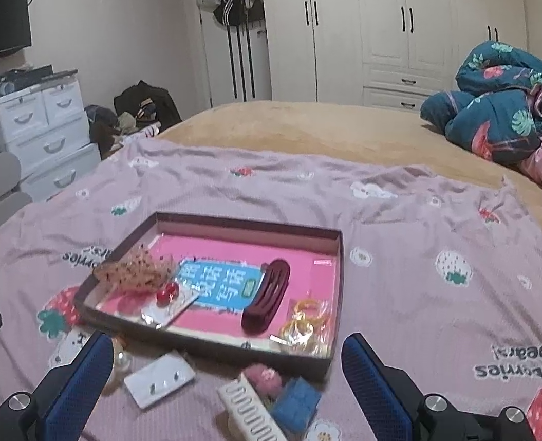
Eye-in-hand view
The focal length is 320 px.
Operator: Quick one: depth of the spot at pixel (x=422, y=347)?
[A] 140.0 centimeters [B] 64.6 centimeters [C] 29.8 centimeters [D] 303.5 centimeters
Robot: [C] 29.8 centimeters
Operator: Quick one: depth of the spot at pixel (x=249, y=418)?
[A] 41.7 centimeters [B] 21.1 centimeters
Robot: [B] 21.1 centimeters
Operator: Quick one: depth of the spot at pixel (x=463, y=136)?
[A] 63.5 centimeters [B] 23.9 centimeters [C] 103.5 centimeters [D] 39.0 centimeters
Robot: [C] 103.5 centimeters
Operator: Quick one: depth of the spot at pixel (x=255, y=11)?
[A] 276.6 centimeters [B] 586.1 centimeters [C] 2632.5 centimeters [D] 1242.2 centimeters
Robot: [A] 276.6 centimeters
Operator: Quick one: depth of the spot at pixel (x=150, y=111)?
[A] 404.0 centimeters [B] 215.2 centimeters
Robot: [B] 215.2 centimeters
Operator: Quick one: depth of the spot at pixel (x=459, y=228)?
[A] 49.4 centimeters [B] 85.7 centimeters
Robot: [A] 49.4 centimeters
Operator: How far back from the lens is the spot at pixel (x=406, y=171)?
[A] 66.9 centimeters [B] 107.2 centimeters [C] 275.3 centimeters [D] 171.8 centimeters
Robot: [A] 66.9 centimeters
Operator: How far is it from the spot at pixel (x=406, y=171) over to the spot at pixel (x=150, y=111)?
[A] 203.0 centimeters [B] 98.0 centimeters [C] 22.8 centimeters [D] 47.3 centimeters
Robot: [A] 203.0 centimeters
